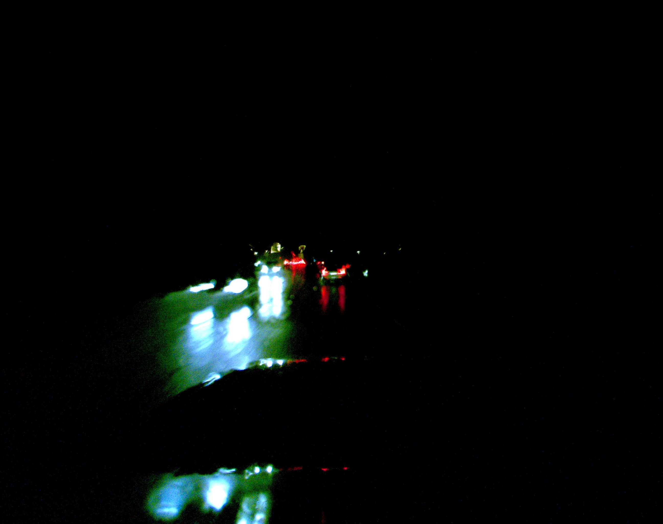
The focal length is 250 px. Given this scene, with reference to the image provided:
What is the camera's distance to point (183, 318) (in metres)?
7.19

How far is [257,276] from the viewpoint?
12525mm

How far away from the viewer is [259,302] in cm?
982

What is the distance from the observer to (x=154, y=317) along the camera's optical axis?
303 inches

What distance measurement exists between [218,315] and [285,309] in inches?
160

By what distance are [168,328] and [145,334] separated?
0.54 metres

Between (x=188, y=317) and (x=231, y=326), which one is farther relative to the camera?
(x=188, y=317)

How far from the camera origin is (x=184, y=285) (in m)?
16.6

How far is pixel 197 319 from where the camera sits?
6960 mm

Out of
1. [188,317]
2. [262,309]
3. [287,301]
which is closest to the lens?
[188,317]

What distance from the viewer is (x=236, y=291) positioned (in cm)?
1094

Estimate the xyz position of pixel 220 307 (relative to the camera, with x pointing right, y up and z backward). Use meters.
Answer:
(-5.08, -2.06, -10.90)

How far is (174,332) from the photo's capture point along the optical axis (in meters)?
5.74

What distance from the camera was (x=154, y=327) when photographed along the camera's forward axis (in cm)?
633

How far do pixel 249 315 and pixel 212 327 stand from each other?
1426mm

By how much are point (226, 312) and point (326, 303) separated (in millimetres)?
8329

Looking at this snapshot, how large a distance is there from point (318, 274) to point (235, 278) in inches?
302

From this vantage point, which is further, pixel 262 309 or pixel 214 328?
pixel 262 309

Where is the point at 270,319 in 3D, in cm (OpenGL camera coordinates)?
(-180, -159, -682)

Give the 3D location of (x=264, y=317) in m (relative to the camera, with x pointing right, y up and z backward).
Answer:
(-2.06, -1.61, -7.12)

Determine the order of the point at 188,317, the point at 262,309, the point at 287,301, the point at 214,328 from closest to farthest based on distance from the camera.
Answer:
the point at 214,328 < the point at 188,317 < the point at 262,309 < the point at 287,301

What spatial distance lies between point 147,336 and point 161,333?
0.26m
